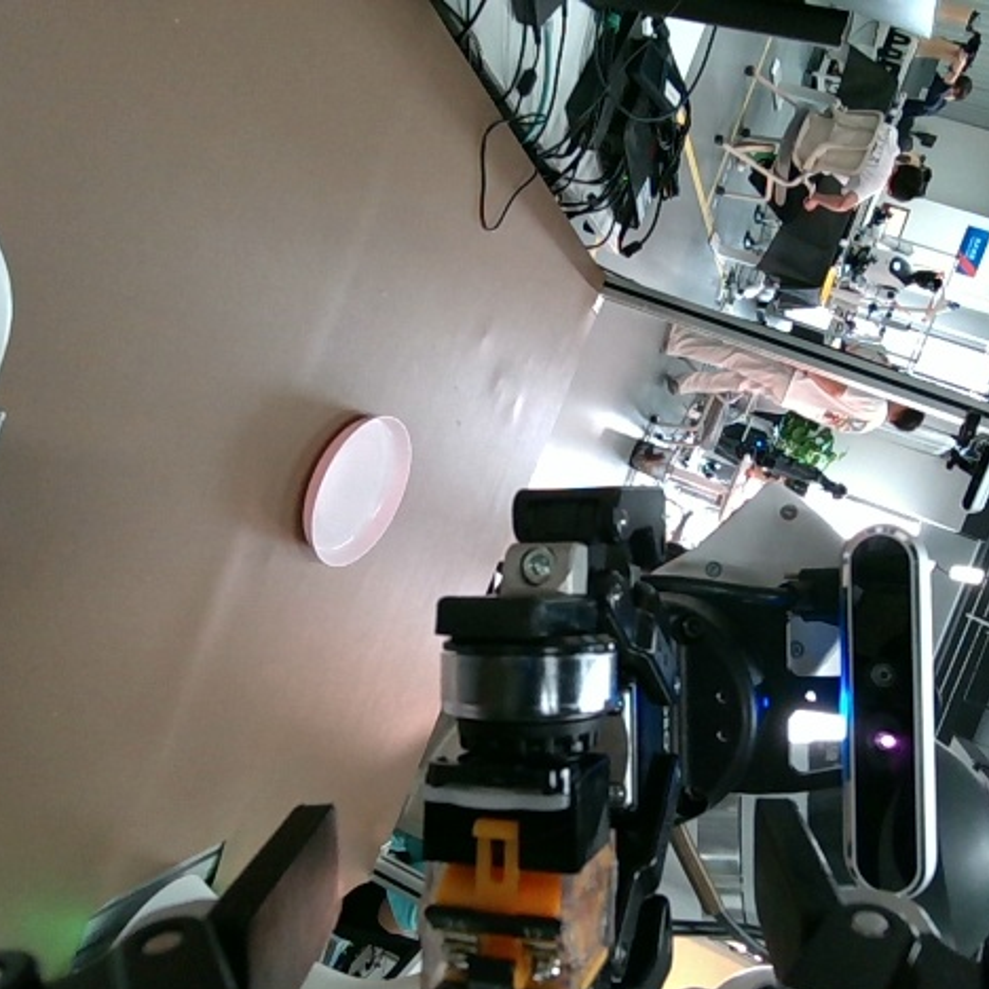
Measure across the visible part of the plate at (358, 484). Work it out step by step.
Actual size ≈ 17.1 cm
Opposite edges: (321, 558), (392, 416)
Size in pixels = √((392 - 321)² + (558 - 416)²) = 159 px
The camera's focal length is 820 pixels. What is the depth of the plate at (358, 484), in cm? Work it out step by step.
Distance = focal length · actual size / size in pixels = 820 · 17.1 / 159 = 88.2 cm
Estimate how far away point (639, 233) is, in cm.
131.1
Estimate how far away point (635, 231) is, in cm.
129.9
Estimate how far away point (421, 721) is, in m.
1.391
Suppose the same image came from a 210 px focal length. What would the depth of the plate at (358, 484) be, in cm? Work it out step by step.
Distance = focal length · actual size / size in pixels = 210 · 17.1 / 159 = 22.6 cm
